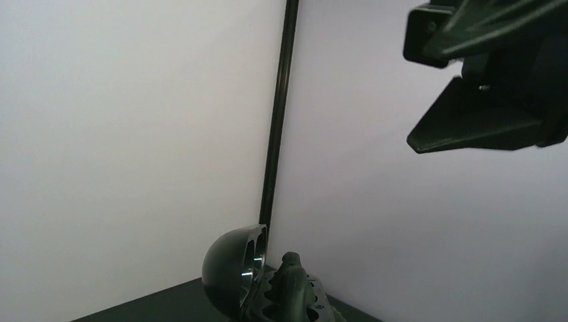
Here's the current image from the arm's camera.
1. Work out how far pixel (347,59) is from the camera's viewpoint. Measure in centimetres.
About 79 cm.
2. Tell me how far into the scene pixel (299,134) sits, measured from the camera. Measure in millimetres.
884 mm, roughly.
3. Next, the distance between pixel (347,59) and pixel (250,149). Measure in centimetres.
It's about 37 cm.
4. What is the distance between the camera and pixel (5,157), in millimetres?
I'd say 447 mm.
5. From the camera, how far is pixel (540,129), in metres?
About 0.16 m.
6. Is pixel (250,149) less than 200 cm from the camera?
yep
